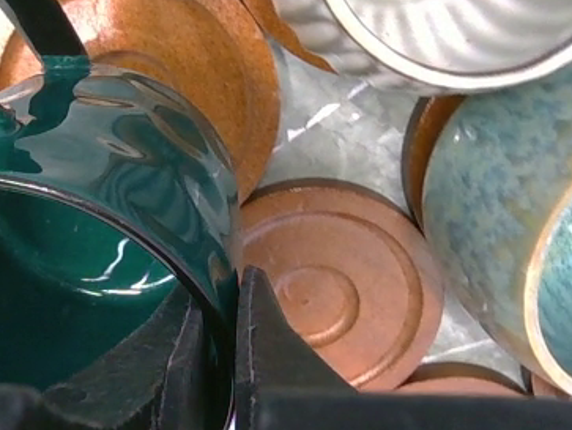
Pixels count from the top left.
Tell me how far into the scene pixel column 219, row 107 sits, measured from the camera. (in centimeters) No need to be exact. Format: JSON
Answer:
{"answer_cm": 22}
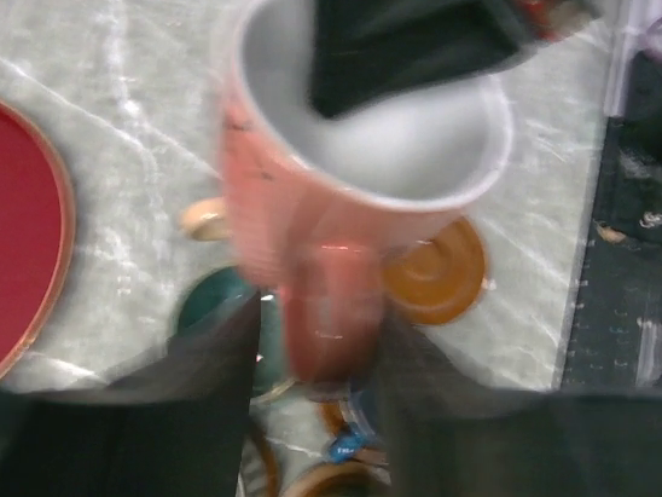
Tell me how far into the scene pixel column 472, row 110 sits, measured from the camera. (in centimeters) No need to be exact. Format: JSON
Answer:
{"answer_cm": 14}
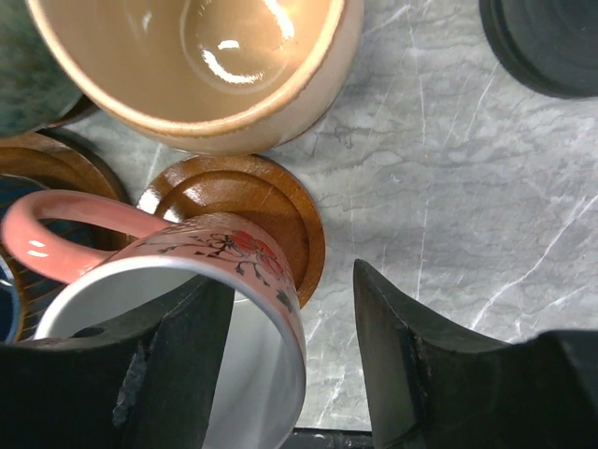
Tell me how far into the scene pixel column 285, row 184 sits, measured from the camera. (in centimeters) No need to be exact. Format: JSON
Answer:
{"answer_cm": 20}
